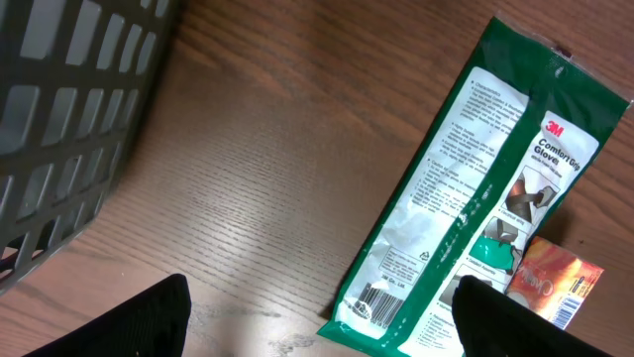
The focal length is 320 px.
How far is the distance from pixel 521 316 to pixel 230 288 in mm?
258

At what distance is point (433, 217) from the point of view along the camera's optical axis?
0.27 m

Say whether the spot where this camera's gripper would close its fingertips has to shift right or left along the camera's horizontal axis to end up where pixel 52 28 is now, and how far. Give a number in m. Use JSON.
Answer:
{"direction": "left", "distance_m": 0.093}

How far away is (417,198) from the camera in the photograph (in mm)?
265

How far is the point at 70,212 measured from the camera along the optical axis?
0.604 feet

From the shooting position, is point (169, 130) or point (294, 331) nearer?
point (169, 130)

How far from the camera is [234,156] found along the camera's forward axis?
262 mm

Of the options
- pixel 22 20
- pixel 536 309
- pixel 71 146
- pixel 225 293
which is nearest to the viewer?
pixel 22 20

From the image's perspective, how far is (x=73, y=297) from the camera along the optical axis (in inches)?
11.07

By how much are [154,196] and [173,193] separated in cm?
1.7

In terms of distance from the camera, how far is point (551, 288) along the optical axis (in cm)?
24.2

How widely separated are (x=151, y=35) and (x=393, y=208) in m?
0.21

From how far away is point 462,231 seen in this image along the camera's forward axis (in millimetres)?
267

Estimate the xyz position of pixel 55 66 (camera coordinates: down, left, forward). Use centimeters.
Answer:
(-4.3, 10.0, 12.1)

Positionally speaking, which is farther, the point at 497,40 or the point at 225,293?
the point at 225,293

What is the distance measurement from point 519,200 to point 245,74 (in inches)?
9.49

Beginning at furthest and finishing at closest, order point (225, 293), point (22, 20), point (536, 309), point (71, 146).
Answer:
point (225, 293), point (536, 309), point (71, 146), point (22, 20)

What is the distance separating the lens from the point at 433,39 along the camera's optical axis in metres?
0.25

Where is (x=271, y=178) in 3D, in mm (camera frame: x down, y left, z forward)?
(0, 39, 267)

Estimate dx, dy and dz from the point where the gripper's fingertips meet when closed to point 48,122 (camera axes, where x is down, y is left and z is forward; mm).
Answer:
(-57, 109, 34)

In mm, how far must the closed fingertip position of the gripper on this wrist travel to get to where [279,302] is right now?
213

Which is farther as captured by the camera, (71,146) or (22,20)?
(71,146)

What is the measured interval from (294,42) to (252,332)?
25.5 centimetres

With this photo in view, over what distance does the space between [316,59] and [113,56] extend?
5.47 inches

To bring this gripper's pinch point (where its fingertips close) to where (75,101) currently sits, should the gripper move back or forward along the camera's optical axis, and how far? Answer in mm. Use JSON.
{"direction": "forward", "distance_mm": 46}

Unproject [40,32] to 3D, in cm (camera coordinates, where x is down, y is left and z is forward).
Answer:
(-5.0, 9.4, 10.8)

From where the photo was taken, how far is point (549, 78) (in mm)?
253
